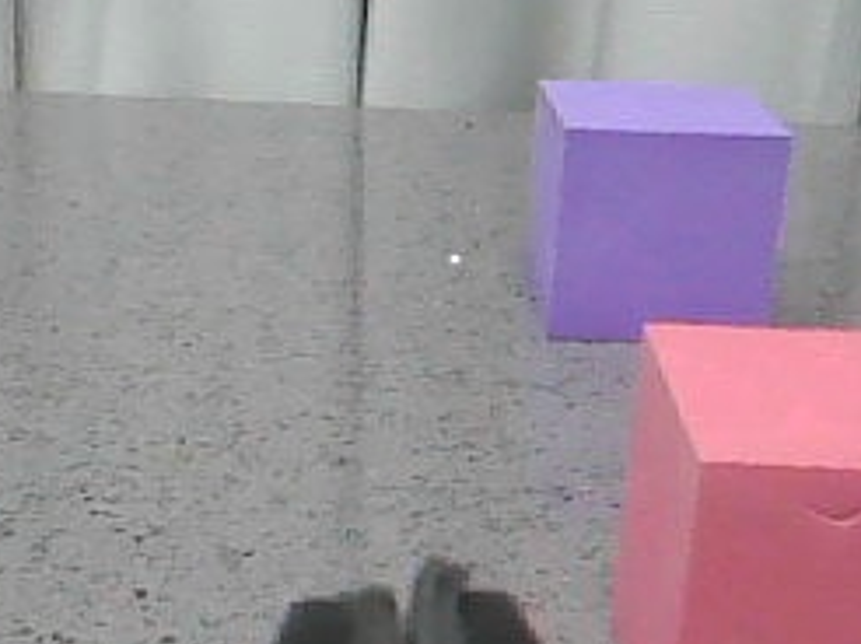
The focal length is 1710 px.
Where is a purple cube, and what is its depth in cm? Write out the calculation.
Location: (656, 176)
Endpoints: (538, 208), (783, 214)
Size in the image = sqrt((783 - 538)**2 + (214 - 208)**2) = 245 px
Actual size ~ 6.6 cm
Depth = focal length * actual size / size in the image = 1710 * 6.6 / 245 = 46.1 cm
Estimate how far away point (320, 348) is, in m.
0.458
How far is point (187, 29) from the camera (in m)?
0.714
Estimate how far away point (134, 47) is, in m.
0.714
